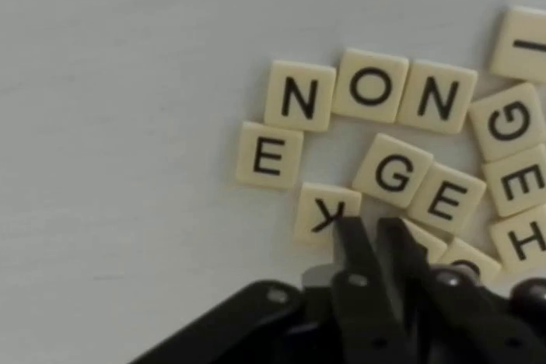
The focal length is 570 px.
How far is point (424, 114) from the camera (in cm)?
16.5
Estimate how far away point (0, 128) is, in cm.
17.5
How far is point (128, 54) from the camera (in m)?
0.165
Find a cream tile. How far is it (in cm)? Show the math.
Location: (372, 71)
Edges: (336, 79), (401, 91)
Span in pixels = √((401 − 336)² + (91 − 79)²) = 66 px
Actual span ≈ 1.9 cm
Depth = focal length × actual span ÷ span in pixels = 570 × 1.9 ÷ 66 = 16.4 cm
